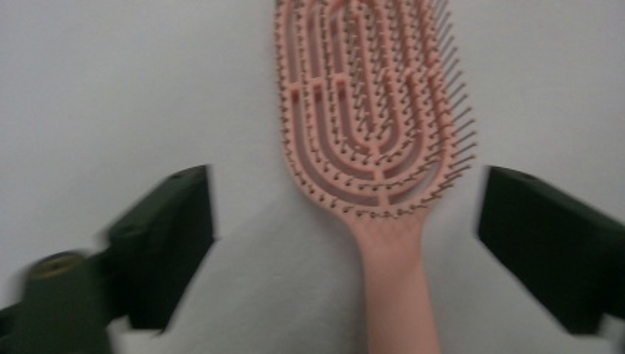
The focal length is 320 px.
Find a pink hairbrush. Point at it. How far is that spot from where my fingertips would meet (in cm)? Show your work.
Where the fingertips would meet: pixel (341, 182), depth: about 11.2 cm
Pink hairbrush: pixel (378, 142), depth: about 12.9 cm
Ahead = object depth - fingertip depth = 12.9 - 11.2 = 1.7 cm
Right of the fingertips: about 1.7 cm
Down from the fingertips: about -1.6 cm
Total distance = sqrt(ahead^2 + right^2 + down^2) = sqrt(1.7^2 + 1.7^2 + (-1.6)^2) = 2.9 cm
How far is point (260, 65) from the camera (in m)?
0.15
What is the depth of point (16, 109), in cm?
15.3
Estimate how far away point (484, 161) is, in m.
0.14
